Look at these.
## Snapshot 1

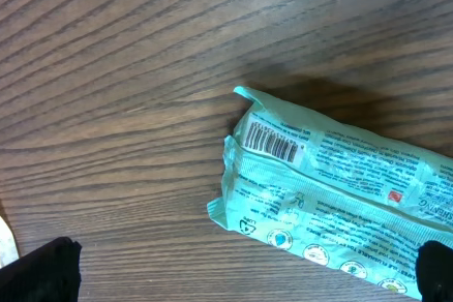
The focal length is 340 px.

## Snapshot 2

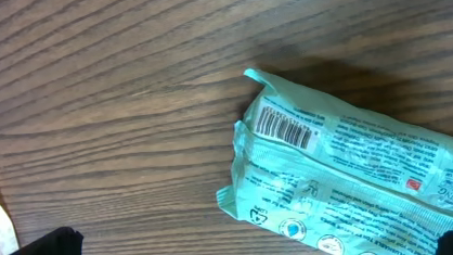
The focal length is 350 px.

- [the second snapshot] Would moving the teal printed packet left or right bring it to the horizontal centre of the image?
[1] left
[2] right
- [1]
